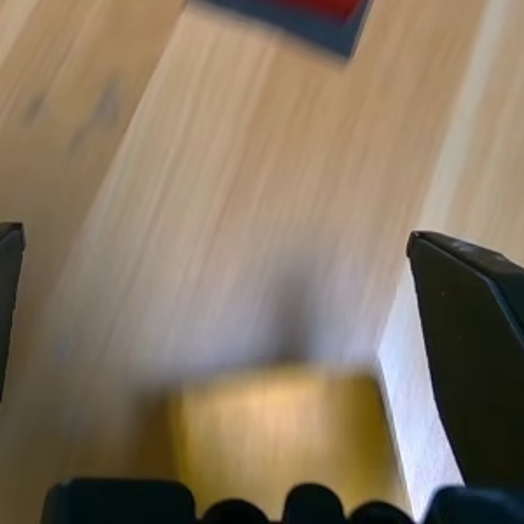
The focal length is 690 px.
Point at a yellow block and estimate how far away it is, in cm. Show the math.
Position in the image: (261, 434)
Edges: (174, 451), (389, 434)
Size in pixels = sqrt((389 - 174)^2 + (451 - 434)^2) = 216 px
Physical size ≈ 3.9 cm
Distance from the camera = focal length * physical size / size in pixels = 690 * 3.9 / 216 = 12.5 cm
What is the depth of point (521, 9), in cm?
19.6
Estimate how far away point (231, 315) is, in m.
0.167
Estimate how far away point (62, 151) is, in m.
0.175
